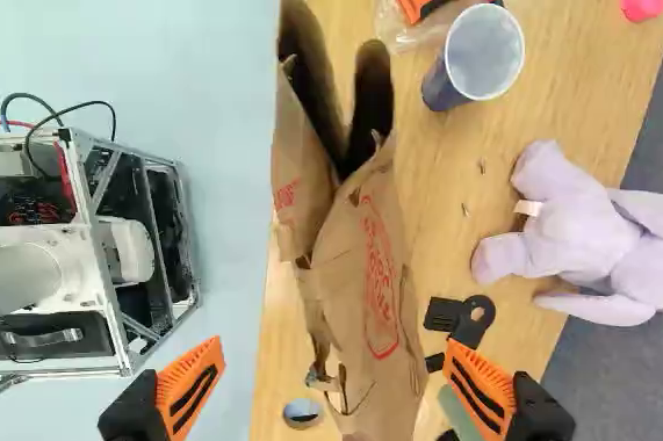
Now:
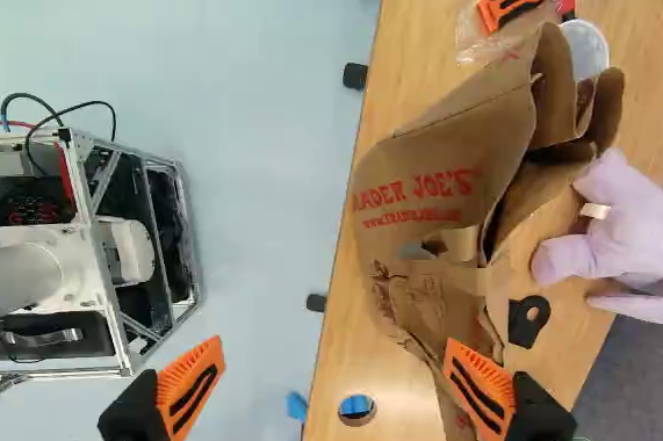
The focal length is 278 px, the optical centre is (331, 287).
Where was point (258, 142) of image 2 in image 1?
[223, 141]
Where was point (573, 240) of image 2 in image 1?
[509, 238]
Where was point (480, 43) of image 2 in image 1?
[403, 34]
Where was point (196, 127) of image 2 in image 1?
[160, 126]
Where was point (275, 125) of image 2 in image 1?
[241, 124]
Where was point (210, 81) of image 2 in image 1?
[172, 81]
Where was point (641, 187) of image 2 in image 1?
[575, 181]
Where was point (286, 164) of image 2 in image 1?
[253, 163]
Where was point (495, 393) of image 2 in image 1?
on the gripper
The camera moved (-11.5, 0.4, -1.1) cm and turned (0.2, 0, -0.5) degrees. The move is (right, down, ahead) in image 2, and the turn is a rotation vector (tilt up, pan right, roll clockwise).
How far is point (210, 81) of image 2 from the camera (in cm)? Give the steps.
Match in image 1: (172, 81)
Lens distortion: small
Corrected for the turn = (172, 81) rotated by (-0.2, 0, 0.5) degrees = (174, 81)
Shift in x = 174 − 210 = -36 px
Pixels from centre = 174 − 331 = -157 px
Depth = (focal length × move right − pixels from centre × move ahead) ÷ shift = (278 × (-11.5) − (-157) × (-1.1)) ÷ (-36) = (-3197 − 172.7) ÷ (-36) = -3369.7 ÷ (-36) = 93.6 cm
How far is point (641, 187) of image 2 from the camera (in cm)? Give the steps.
Match in image 1: (575, 181)
Lens distortion: too large to triangulate
Estimated depth ≈ 39.4 cm
